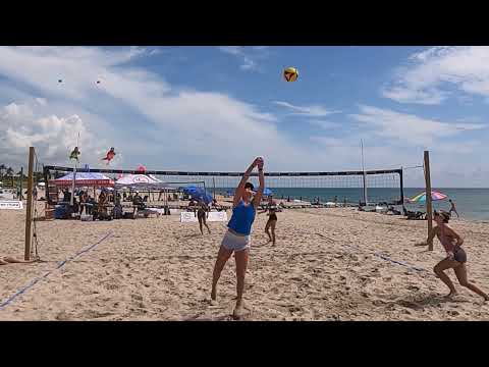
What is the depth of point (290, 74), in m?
5.99
